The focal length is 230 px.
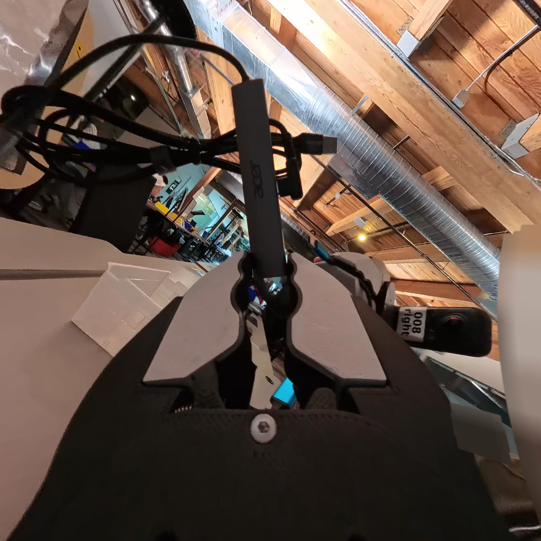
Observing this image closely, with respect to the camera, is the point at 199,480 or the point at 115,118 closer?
the point at 199,480

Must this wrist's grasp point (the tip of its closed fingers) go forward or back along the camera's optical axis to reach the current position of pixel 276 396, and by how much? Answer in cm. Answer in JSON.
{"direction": "forward", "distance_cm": 50.3}

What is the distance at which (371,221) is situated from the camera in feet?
16.13

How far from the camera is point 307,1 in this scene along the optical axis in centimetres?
186.5

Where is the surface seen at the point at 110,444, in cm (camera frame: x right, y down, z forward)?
(-3.6, 3.9, 5.1)

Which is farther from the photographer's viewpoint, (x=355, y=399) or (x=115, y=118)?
(x=115, y=118)

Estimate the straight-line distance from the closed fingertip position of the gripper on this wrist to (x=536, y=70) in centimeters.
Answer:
296.7

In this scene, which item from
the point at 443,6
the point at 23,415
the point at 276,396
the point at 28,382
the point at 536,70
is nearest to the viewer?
the point at 23,415

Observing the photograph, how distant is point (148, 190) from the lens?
44.65 inches

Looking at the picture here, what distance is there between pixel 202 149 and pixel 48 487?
141 millimetres

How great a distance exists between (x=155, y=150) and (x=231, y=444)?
0.452 ft

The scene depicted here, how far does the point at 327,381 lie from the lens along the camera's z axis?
0.211 ft

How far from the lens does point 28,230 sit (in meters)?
0.46

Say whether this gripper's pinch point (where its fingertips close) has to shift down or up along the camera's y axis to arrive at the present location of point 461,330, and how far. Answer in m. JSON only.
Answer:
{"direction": "down", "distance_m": 0.066}

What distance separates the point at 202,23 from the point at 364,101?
1910mm

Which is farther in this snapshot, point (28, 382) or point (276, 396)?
point (276, 396)

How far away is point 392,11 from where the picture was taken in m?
1.95

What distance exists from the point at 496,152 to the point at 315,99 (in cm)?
170.8

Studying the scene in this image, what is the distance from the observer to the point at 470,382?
4.93m

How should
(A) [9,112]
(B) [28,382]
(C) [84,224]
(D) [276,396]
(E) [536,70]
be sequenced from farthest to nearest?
(E) [536,70] > (C) [84,224] > (D) [276,396] > (B) [28,382] > (A) [9,112]

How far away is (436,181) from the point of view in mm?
2674

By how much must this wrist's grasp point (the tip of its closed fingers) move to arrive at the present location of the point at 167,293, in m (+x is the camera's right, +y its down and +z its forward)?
(-0.237, 0.061, 0.380)

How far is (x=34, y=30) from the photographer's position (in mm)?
221

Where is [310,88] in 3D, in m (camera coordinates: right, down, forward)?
(0.405, -1.820, 2.274)

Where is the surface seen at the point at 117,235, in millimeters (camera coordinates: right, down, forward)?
(-691, -159, 1027)

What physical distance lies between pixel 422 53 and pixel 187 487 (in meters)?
3.05

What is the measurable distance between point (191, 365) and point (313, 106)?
9.319 feet
